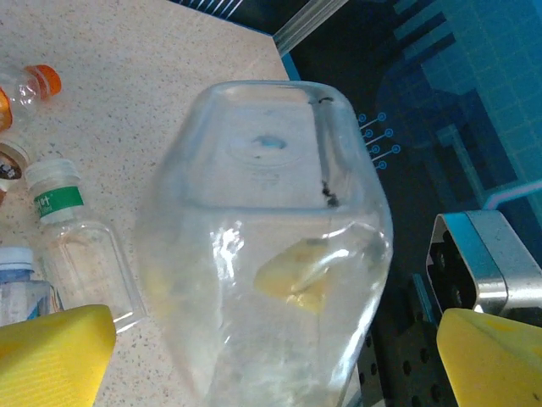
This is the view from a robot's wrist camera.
Could you estimate how far the green-and-white cap seen at (57, 186) is from the fingertips of the gripper, in inches?
10.6

